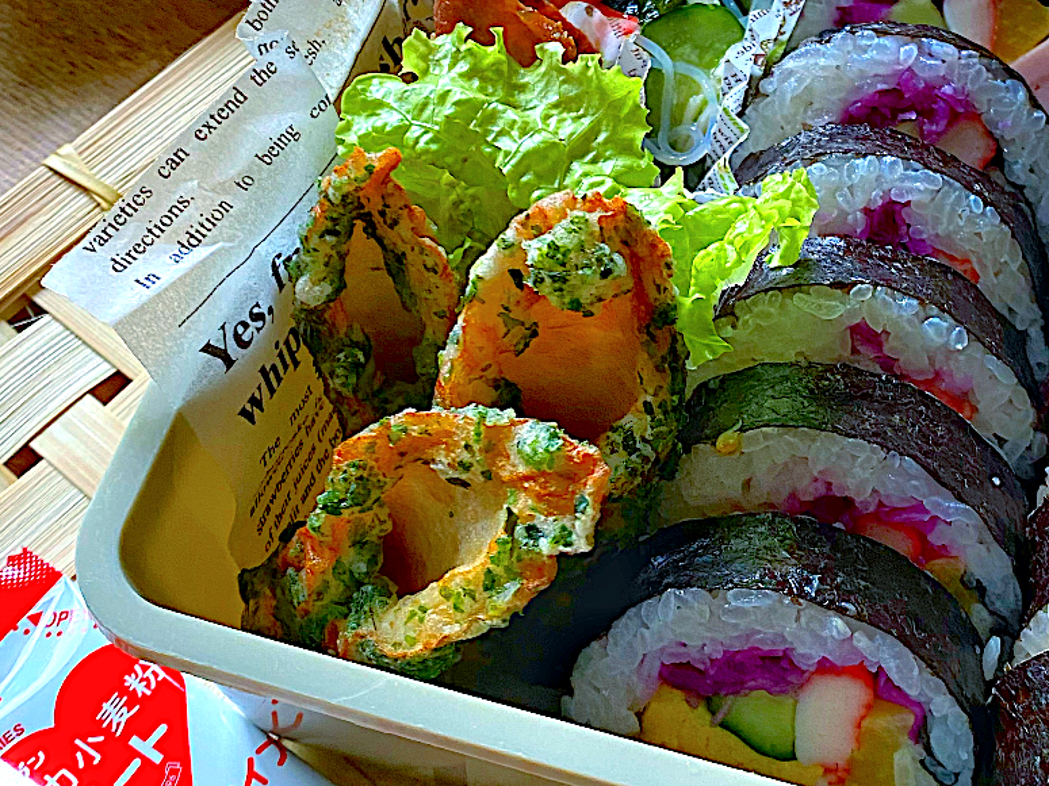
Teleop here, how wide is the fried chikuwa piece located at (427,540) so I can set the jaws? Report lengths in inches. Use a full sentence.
The physical width of the fried chikuwa piece located at (427,540) comes out to 1.2 inches.
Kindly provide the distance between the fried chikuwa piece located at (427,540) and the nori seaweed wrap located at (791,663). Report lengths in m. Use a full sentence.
The Euclidean distance from the fried chikuwa piece located at (427,540) to the nori seaweed wrap located at (791,663) measures 0.051 meters.
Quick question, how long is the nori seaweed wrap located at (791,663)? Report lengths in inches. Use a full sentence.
From one end to the other, the nori seaweed wrap located at (791,663) is roughly 2.1 inches.
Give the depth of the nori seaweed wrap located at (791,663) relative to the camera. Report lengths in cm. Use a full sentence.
The nori seaweed wrap located at (791,663) lies at roughly 30.3 centimeters from the camera.
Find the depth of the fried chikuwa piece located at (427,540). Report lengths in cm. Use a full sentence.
The distance between the lens and the fried chikuwa piece located at (427,540) is 29.3 centimeters.
